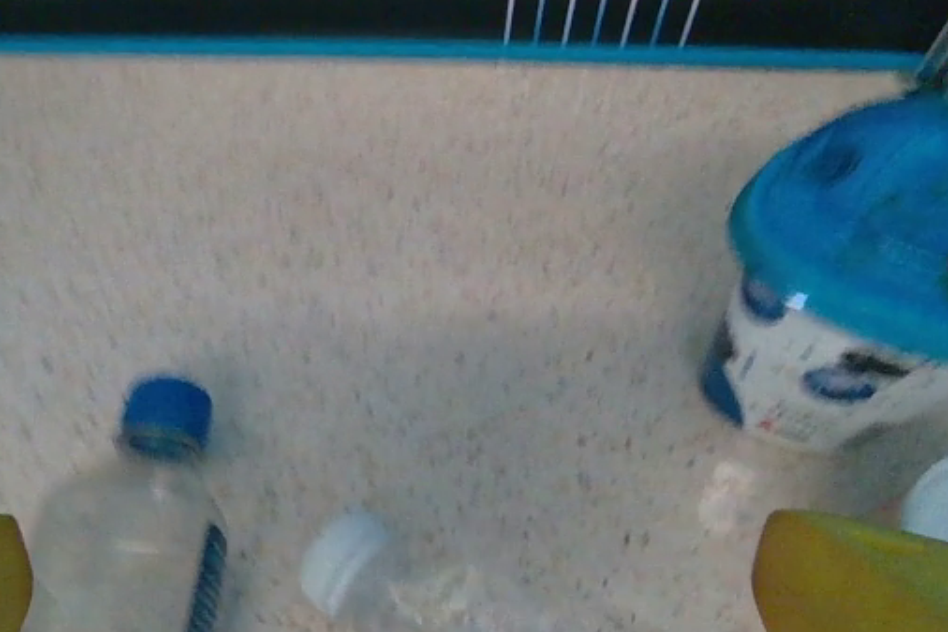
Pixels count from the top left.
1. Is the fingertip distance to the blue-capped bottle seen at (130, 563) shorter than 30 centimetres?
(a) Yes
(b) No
a
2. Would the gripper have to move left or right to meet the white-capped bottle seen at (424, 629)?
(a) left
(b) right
b
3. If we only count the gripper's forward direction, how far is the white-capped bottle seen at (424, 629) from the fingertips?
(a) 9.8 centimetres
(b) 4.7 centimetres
a
